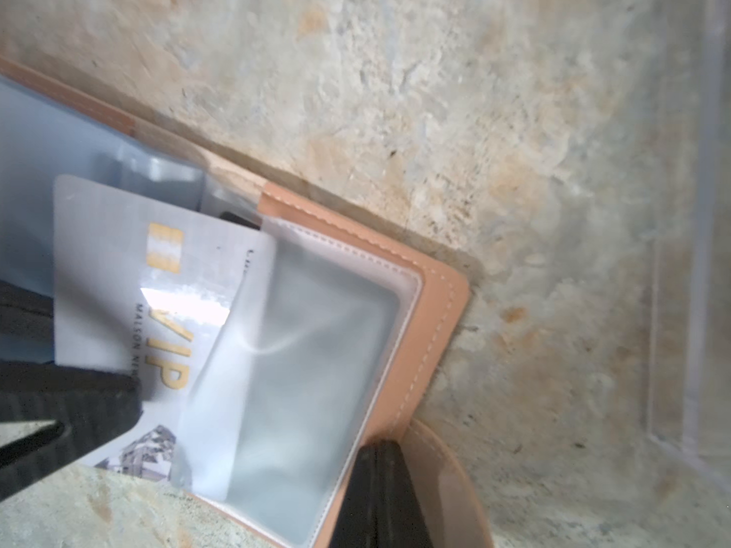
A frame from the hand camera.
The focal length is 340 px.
| the sleeve @ (309, 364) camera depth | 9.8 cm |
| fingertip-to-sleeve @ (309, 364) lateral offset | left by 2.1 cm |
